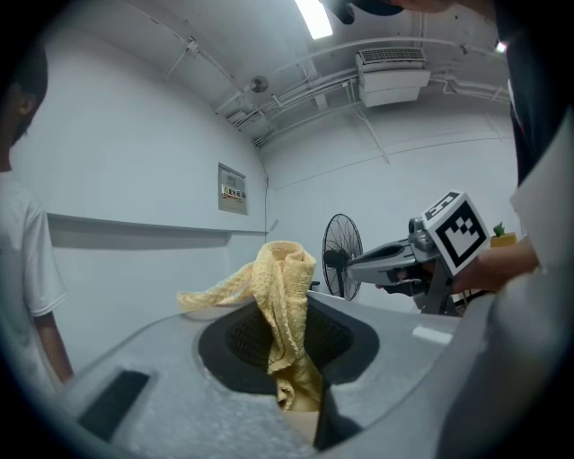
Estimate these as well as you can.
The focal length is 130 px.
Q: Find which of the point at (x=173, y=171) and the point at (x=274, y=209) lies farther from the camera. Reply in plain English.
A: The point at (x=274, y=209) is the more distant one.
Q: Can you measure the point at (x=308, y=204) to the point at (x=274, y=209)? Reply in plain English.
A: 0.52 metres
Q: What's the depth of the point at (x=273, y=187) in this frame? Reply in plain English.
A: Looks like 2.08 metres.
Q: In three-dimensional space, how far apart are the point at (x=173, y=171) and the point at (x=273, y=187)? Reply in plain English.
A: About 1.43 metres apart.
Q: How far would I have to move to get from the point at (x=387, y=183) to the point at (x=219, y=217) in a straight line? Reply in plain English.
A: About 1.96 metres.
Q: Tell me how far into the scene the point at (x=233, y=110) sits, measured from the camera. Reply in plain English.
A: 1.38 metres, roughly.
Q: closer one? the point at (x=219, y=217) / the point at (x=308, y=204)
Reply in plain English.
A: the point at (x=219, y=217)
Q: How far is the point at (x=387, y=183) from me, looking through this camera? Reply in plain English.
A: It's 1.41 metres away.
